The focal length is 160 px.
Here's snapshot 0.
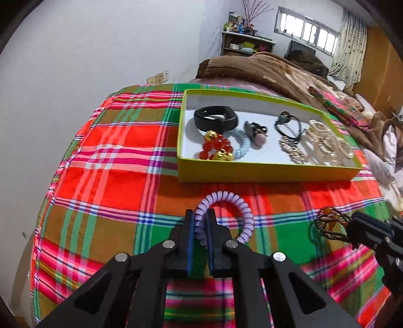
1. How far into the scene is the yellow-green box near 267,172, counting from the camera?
Around 13.6 cm.
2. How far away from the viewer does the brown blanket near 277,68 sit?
Around 48.9 cm.
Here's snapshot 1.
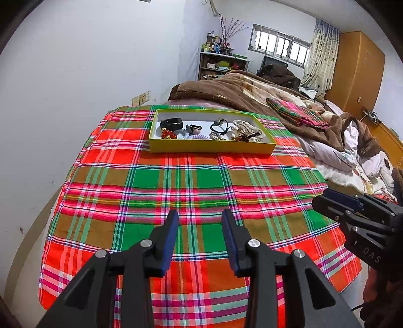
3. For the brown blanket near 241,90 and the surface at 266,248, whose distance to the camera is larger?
The brown blanket near 241,90.
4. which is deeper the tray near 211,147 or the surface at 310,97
The surface at 310,97.
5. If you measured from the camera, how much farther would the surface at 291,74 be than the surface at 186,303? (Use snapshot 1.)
Around 162.2 cm.
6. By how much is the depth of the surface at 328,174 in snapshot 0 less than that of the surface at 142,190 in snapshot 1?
9.1 cm.
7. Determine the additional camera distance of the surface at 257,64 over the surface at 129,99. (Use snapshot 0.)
Around 16.9 cm.
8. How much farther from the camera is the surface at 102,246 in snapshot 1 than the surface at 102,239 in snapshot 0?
5.2 cm.
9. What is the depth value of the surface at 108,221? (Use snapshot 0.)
Around 11.7 cm.
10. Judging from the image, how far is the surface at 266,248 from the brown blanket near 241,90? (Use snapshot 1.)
Around 83.6 cm.
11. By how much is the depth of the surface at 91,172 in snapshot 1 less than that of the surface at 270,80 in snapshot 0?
11.4 cm.
